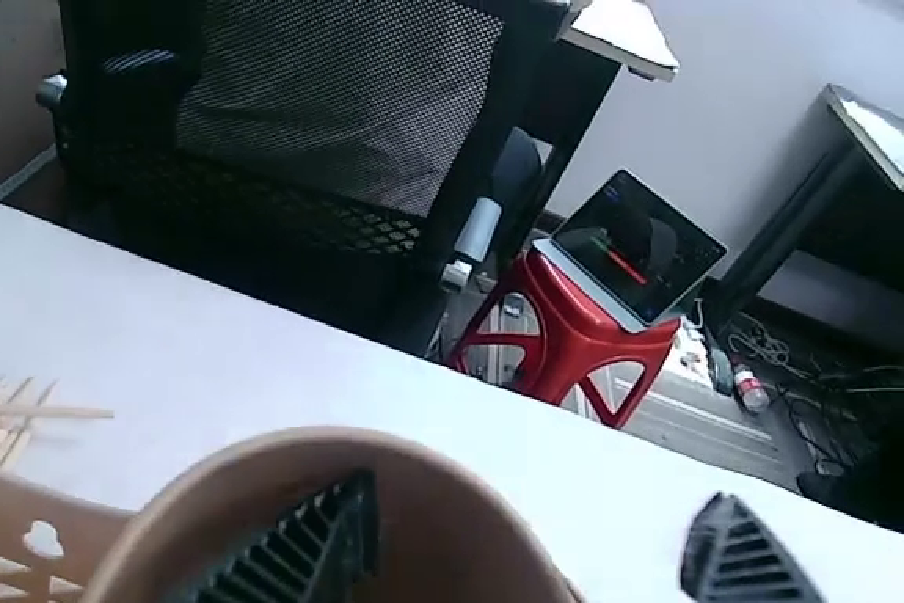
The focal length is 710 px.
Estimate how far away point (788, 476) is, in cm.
137.3
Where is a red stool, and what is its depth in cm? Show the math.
Position in the image: (581, 338)
Edges: (485, 303), (649, 386)
Span in pixels = sqrt((649 - 485)^2 + (386 - 303)^2) = 184 px
Actual span: about 29.6 cm
Depth = focal length * actual span / span in pixels = 710 * 29.6 / 184 = 114.2 cm
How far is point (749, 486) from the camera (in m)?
0.488
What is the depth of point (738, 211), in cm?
161.2
